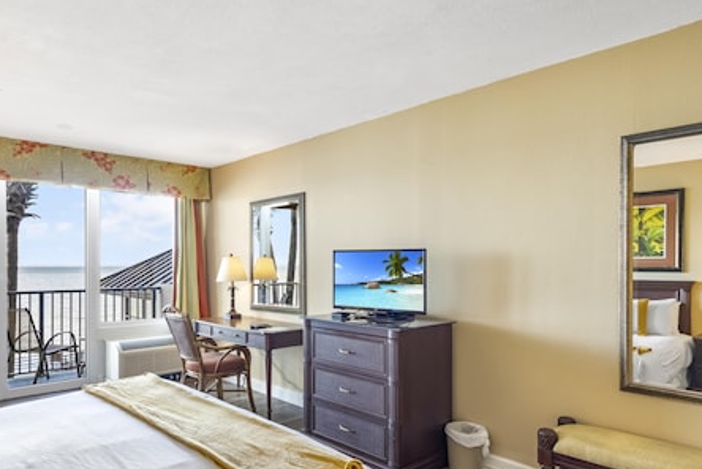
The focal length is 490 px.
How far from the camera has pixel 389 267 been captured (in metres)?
3.31

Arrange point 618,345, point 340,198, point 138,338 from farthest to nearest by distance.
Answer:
point 138,338 > point 340,198 > point 618,345

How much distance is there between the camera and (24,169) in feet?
13.4

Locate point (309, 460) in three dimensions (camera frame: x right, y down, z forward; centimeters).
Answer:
(-15, 80, 172)

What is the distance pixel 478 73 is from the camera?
2962 millimetres

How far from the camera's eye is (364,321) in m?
3.20

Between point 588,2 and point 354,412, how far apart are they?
248 centimetres

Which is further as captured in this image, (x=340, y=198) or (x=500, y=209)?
(x=340, y=198)

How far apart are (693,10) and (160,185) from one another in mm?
4410

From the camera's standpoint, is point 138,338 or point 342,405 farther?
point 138,338

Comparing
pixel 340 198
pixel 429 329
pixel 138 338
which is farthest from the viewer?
pixel 138 338

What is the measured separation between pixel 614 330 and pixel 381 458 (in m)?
1.45

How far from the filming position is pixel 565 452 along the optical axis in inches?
94.1

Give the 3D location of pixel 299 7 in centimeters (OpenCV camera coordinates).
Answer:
(-23, -98, 212)

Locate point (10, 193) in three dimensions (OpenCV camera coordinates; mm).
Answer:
(-3143, -380, 4272)

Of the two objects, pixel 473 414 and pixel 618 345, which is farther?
pixel 473 414

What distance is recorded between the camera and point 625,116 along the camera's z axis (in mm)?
2623

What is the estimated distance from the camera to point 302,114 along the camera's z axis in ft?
12.0

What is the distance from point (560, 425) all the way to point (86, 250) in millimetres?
4317

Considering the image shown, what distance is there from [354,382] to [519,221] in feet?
4.56

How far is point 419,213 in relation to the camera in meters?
3.48

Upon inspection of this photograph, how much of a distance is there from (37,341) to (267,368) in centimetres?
253

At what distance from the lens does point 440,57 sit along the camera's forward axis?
272cm
